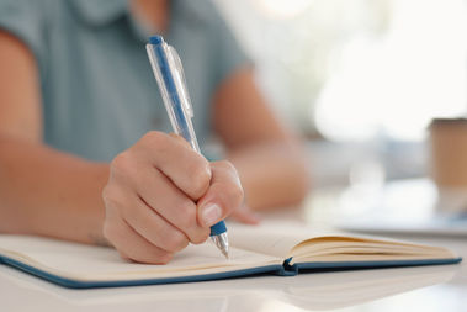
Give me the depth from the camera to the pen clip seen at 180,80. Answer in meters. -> About 0.609 meters.
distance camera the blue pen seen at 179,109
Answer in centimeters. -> That's 60.8 centimeters.
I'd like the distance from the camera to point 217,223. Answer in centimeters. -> Roughly 58.5 centimeters.
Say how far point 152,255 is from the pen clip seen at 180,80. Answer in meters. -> About 0.105 meters apart.
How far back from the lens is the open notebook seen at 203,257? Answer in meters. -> Its depth is about 0.617 meters.
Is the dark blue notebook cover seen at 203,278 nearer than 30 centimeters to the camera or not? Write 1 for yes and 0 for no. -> 0
